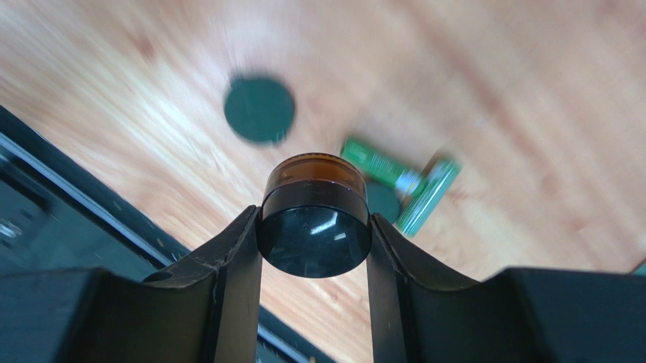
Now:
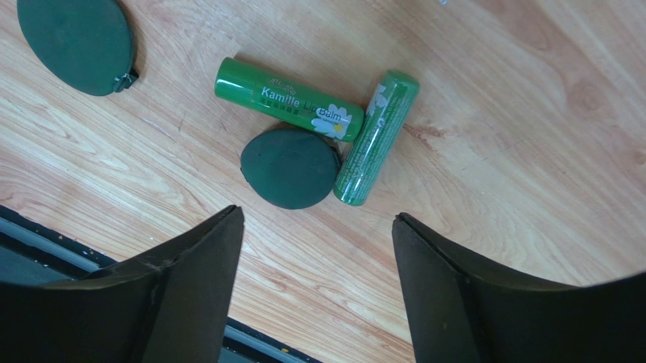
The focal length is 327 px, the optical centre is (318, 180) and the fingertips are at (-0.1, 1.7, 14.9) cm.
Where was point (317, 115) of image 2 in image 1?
[400, 177]
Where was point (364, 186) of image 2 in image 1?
[416, 225]
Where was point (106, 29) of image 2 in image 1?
[280, 108]
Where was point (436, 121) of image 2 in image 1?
[463, 190]
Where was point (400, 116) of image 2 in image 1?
[447, 185]
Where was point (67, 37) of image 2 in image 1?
[253, 110]
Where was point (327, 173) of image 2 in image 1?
[392, 214]
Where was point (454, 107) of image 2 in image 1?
[475, 182]
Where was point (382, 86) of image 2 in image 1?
[438, 166]
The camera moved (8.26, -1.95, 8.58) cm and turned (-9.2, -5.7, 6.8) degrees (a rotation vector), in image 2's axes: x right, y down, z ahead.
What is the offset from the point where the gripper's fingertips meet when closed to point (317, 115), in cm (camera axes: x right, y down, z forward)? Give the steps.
In image 1: (400, 177)
Lens distortion: small
With the camera's turn undone = (400, 177) rotated by (9.2, 5.7, -6.8) degrees = (433, 111)
Parallax in x = 433 - 317 = 116 px
Pixels from centre = 433 - 318 = 115 px
Depth = (focal length × move right - pixels from centre × move ahead) / parallax = (327 × 8.26 - 115 × 8.58) / 116 = (2701.02 - 986.7) / 116 = 1714.32 / 116 = 14.8 cm
Right of the camera = (x - centre x) × depth / focal length = (317 - 318) × 14.8 / 327 = 0.0 cm
Down from the camera = (y - centre y) × depth / focal length = (115 - 180) × 14.8 / 327 = -2.9 cm
From the fingertips = (right, down, depth) - fingertips = (0.0, -2.9, 14.8) - (-0.1, 1.7, 14.9) = (0.1, -4.6, -0.1) cm
Between the fingers? no
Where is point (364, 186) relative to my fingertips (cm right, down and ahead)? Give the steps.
In image 1: (416, 225)
Lens distortion: small
With the camera's turn undone = (416, 225) rotated by (9.2, 5.7, -6.8) degrees = (454, 159)
Parallax in x = 454 - 364 = 90 px
Pixels from centre = 454 - 318 = 136 px
Depth = (focal length × move right - pixels from centre × move ahead) / parallax = (327 × 8.26 - 136 × 8.58) / 90 = (2701.02 - 1166.88) / 90 = 1534.14 / 90 = 17.0 cm
Right of the camera = (x - centre x) × depth / focal length = (364 - 318) × 17.0 / 327 = 2.4 cm
Down from the camera = (y - centre y) × depth / focal length = (186 - 180) × 17.0 / 327 = 0.3 cm
From the fingertips = (right, down, depth) - fingertips = (2.4, 0.3, 17.0) - (-0.1, 1.7, 14.9) = (2.5, -1.4, 2.1) cm
Between the fingers? no
